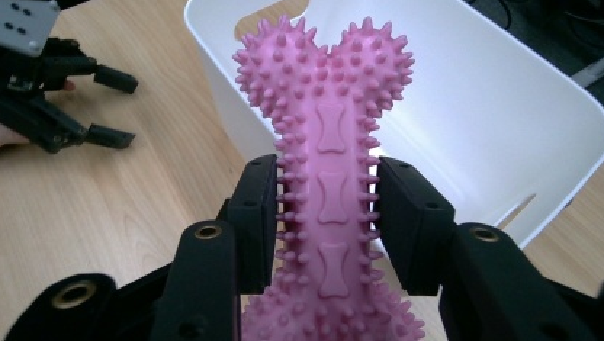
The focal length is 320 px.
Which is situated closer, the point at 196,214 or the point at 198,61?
the point at 196,214

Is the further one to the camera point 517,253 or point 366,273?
point 366,273

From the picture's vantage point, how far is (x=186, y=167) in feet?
1.07

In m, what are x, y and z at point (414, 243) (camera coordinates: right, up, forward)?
(0.027, -0.018, 0.076)

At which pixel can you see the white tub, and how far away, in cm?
[494,119], 25.7 cm

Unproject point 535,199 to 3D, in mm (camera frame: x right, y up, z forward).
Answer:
(151, -19, 203)

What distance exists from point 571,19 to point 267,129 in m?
1.86

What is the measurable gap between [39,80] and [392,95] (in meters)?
0.33

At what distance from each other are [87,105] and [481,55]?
39.8 cm

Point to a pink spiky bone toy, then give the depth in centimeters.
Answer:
(324, 177), 9.4 centimeters

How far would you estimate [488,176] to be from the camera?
28.5cm

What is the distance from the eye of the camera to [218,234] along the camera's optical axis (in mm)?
69

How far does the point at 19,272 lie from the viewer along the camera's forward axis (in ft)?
0.90

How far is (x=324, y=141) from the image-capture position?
3.76 inches

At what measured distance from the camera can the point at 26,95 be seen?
26.6cm

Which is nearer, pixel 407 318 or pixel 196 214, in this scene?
pixel 407 318

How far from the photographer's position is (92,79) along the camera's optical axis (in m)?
0.37

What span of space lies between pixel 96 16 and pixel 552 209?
53.1 centimetres

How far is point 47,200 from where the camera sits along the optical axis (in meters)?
0.30
